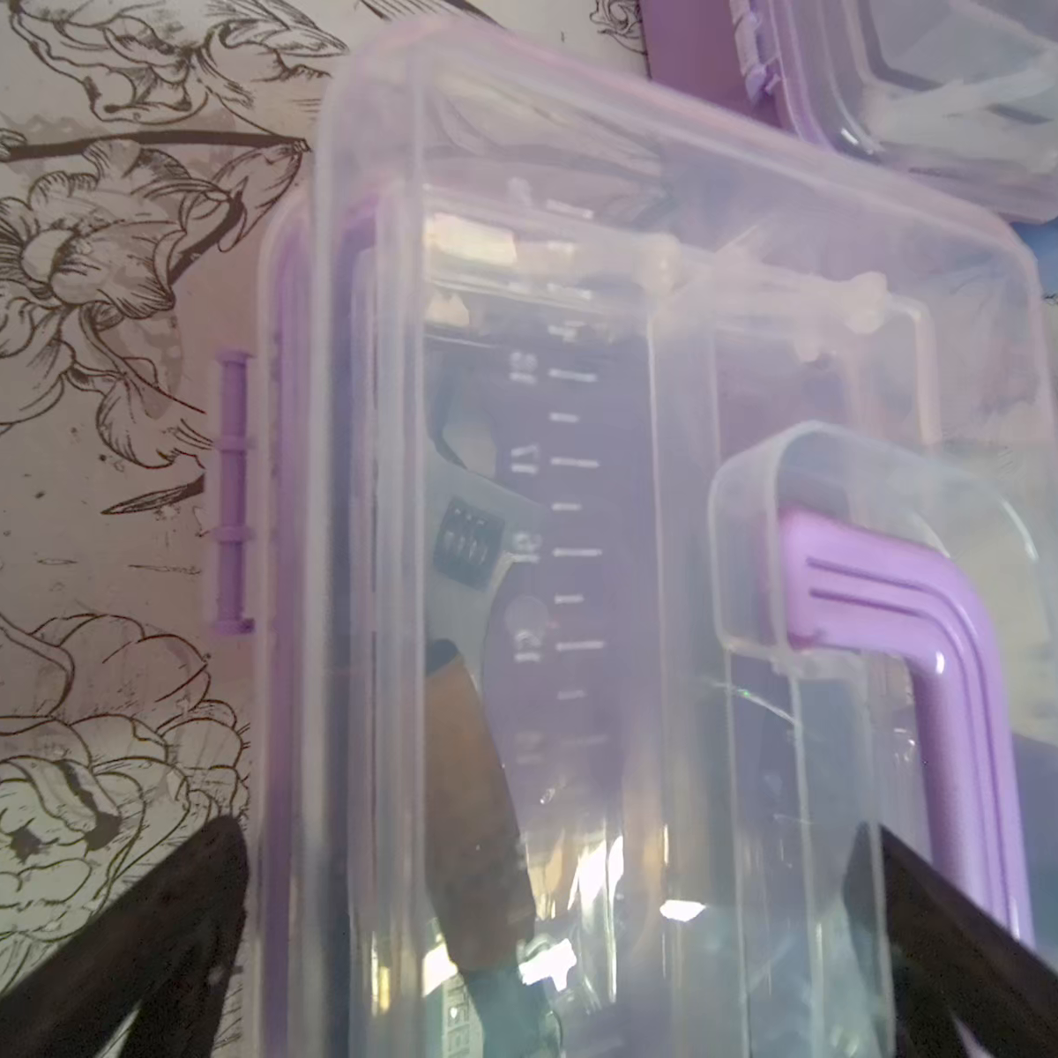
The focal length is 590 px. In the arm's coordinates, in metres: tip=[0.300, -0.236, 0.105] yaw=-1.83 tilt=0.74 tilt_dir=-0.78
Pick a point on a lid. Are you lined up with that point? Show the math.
Lid: at (994, 97)
Spot straight below the gripper: (417, 740)
Offset right in the picture ≈ 0.145 m
Offset up in the picture ≈ 0.180 m
Picture right, in the arm's axes = (cos(yaw), sin(yaw)) = (cos(-1.83), sin(-1.83)) = (-0.256, -0.967)
Picture up, in the arm's axes = (-sin(yaw), cos(yaw)) = (0.967, -0.256)
Move = offset right × picture right + offset up × picture up = 0.145 × (-0.256, -0.967) + 0.180 × (0.967, -0.256) = (0.137, -0.186) m
Target = tip + move = (0.300, -0.236) + (0.137, -0.186) = (0.437, -0.422) m
Distance to move = √(0.137² + (-0.186)²) = 0.231 m
Lined up (within 0.02 m)? 0.231 ≥ 0.02, so no
